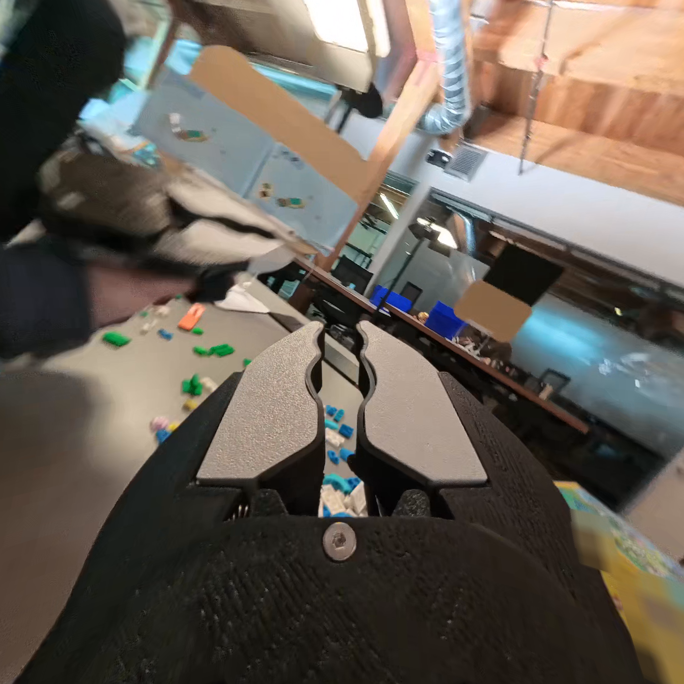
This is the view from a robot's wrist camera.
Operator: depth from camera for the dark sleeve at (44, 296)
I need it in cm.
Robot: 14.5
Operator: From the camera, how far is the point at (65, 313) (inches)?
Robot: 6.0
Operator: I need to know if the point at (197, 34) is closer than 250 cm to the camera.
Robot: No
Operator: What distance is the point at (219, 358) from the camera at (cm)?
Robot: 33.8
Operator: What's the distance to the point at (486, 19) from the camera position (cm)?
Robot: 247.0
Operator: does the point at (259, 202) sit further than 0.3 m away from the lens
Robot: Yes
